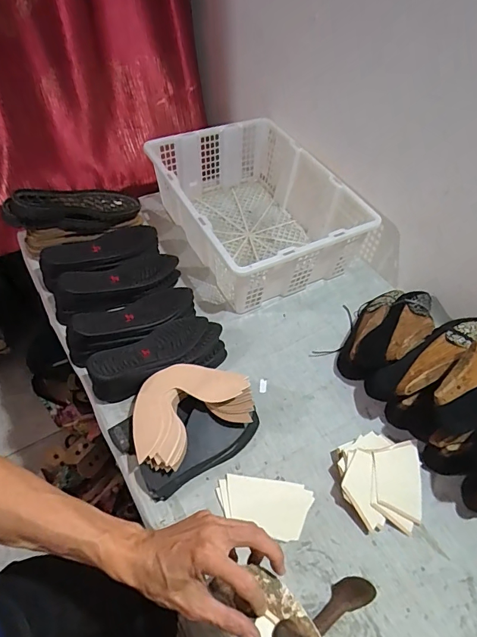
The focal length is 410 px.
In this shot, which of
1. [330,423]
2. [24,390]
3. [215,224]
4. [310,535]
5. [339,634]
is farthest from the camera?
[24,390]

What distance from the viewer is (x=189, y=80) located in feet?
3.395

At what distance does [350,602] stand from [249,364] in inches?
15.63

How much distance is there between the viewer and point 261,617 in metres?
0.400

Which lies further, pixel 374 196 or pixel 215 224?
pixel 215 224

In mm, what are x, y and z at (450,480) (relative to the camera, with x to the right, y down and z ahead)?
(346, 265, 677)

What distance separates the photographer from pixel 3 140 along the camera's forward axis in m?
1.008

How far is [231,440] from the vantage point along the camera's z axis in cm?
66.9

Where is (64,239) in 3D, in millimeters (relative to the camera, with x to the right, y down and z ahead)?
(-385, -174, 918)

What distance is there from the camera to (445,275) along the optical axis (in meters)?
0.847

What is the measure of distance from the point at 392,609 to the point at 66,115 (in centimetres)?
117.5

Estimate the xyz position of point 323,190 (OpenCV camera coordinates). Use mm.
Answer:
(192, -287, 933)

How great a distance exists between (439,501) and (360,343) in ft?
0.924

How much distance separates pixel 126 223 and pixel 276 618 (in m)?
0.821

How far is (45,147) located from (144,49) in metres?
0.353

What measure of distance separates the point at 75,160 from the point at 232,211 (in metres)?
0.430

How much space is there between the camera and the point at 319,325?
85.9 cm

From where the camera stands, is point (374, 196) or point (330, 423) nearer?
point (330, 423)

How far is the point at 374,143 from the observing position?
853 mm

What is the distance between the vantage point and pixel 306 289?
92.5cm

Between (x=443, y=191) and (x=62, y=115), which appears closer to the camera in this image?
(x=443, y=191)

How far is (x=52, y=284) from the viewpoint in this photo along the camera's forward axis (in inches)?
32.54

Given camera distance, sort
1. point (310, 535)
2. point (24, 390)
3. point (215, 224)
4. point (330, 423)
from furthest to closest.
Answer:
point (24, 390), point (215, 224), point (330, 423), point (310, 535)
